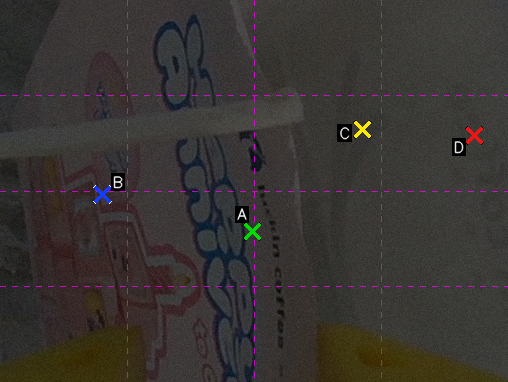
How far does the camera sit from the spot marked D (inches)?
The photo places the spot marked D at a depth of 7.8 inches.
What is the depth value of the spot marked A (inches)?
The estimated depth of the spot marked A from the camera is 3.6 inches.
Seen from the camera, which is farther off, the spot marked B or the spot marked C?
As for the spot marked B and the spot marked C, the farther away is the spot marked C.
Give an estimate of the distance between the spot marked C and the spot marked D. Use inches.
The Euclidean distance from the spot marked C to the spot marked D measures 1.9 inches.
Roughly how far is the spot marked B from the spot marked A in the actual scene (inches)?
Taking depth into account, the spot marked B and the spot marked A are 3.0 inches apart.
